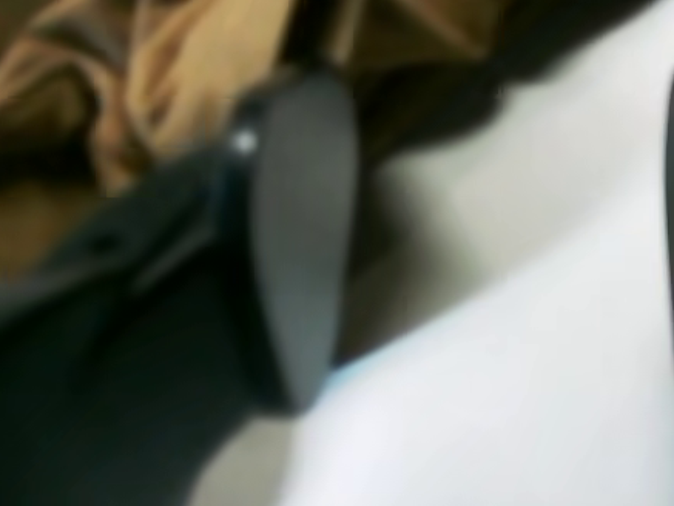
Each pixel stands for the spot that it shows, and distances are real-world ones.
Distance between point <586, 229> and point <643, 491> please -> 1.8 inches
Distance between point <136, 485> and point <465, 366> please -> 3.1 inches
Distance between point <22, 306> and point <179, 418> please -> 0.9 inches
When you look at this photo, can you tell me which of the two, point <643, 491> or point <401, 256>, is positioned farther away from the camera that took it? -> Point <401, 256>
between point <586, 229> and point <22, 306> which is further from camera -> Point <586, 229>
Need depth of point <465, 366> from the camera. -> 6.0 inches
Estimate the camera's range to point <179, 418>. -> 3.6 inches
